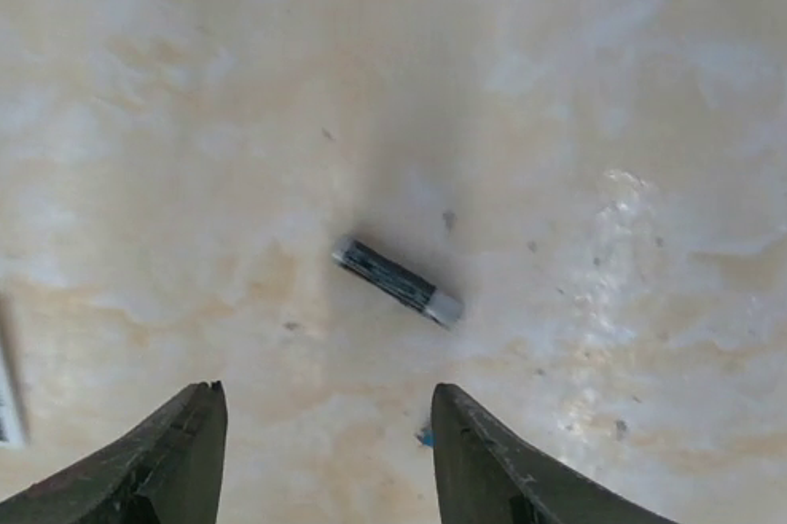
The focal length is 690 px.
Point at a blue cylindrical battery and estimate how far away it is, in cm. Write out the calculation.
Location: (357, 257)
Opposite edges: (337, 247), (459, 318)
Apparent size = √((459 - 337)² + (318 - 247)²) = 141 px
Actual size ≈ 4.2 cm
Distance from the camera = focal length × actual size / apparent size = 690 × 4.2 / 141 = 20.6 cm
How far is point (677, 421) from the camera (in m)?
0.210
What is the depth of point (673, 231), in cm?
19.8
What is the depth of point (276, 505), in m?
0.239
